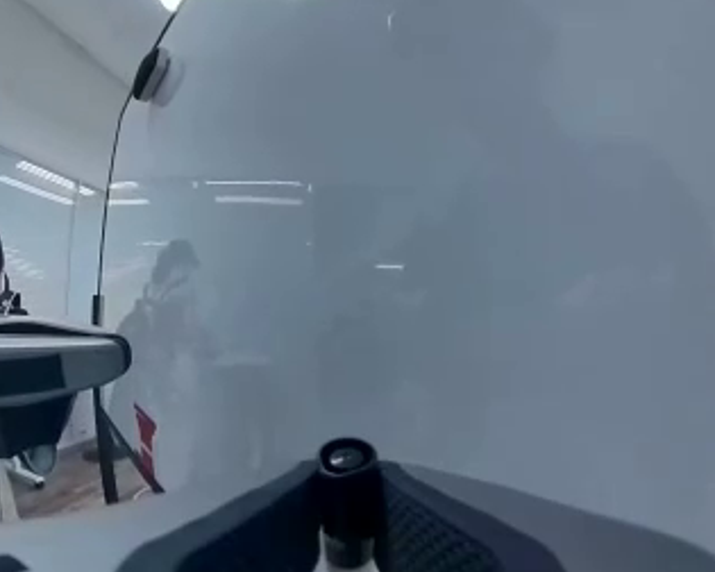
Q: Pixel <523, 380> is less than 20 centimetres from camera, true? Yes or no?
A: yes
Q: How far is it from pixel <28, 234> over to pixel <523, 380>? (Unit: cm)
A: 348.8 centimetres
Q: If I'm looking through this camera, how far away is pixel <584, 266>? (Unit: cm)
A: 10.9 centimetres
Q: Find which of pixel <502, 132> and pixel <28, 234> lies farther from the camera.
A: pixel <28, 234>
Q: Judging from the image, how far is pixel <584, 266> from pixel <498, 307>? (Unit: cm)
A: 3.6 centimetres
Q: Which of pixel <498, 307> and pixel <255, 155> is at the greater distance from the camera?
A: pixel <255, 155>
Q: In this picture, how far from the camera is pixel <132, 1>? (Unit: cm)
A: 186.3 centimetres
